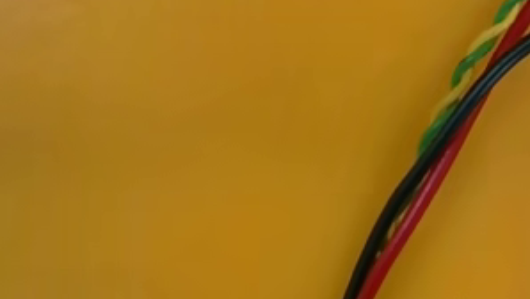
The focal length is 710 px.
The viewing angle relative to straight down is 12°.
